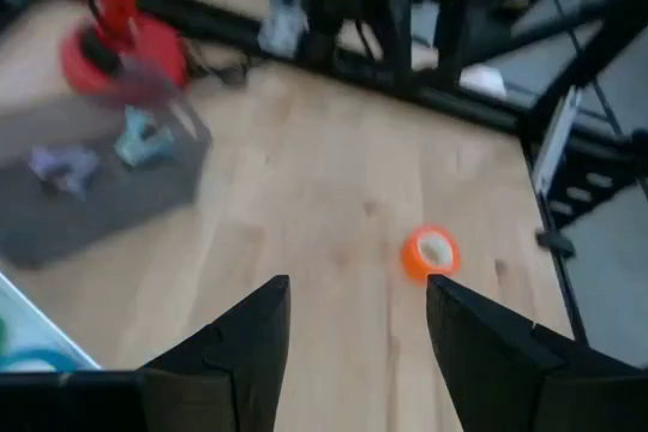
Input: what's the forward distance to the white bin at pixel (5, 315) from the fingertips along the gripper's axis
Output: It's 15.1 centimeters.
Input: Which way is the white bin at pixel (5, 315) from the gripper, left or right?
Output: I'm going with left.
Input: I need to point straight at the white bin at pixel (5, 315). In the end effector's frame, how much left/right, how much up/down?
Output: It's 24.8 centimeters to the left and 11.1 centimeters down in the gripper's frame.
